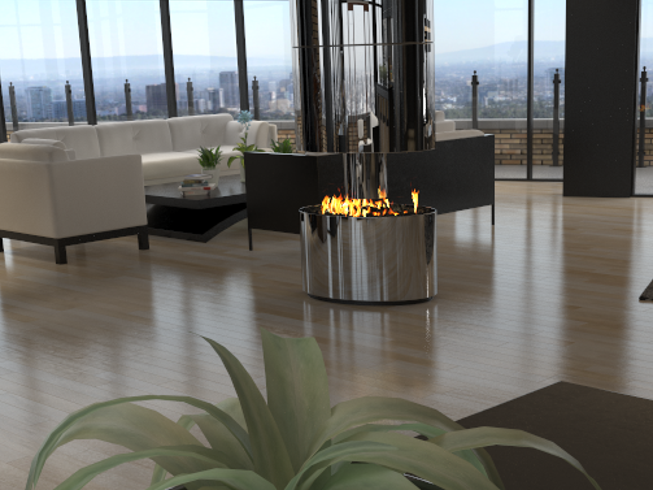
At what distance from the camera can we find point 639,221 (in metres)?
9.62

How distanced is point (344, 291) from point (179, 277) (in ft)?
5.13

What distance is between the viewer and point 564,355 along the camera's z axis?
18.2ft

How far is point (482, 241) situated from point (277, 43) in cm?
511

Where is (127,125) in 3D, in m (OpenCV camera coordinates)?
(-1.94, -1.15, 11.50)

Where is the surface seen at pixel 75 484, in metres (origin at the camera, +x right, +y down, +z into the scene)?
(-0.14, 0.13, 0.63)

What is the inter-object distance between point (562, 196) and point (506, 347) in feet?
19.3

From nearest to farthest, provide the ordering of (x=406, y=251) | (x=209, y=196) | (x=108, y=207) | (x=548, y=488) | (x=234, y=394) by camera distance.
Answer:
1. (x=548, y=488)
2. (x=234, y=394)
3. (x=406, y=251)
4. (x=108, y=207)
5. (x=209, y=196)

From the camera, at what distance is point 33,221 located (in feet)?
28.8

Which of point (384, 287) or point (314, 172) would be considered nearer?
point (384, 287)

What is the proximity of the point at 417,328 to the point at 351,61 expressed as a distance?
1.55 metres

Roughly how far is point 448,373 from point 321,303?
175 cm

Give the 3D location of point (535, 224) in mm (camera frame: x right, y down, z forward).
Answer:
(1760, -171, 9692)

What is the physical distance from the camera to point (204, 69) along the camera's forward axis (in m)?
12.5

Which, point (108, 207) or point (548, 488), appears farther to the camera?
point (108, 207)

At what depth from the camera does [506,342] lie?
5.83 metres

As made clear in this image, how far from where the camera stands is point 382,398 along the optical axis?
0.68 meters

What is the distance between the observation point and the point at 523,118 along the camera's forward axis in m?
12.7

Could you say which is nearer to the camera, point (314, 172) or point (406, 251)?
point (406, 251)

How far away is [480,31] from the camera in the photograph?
1277cm

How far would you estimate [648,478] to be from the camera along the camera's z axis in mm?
1060

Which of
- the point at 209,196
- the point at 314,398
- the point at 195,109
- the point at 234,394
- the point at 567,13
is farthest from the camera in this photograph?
the point at 195,109

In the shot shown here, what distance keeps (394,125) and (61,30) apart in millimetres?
5697
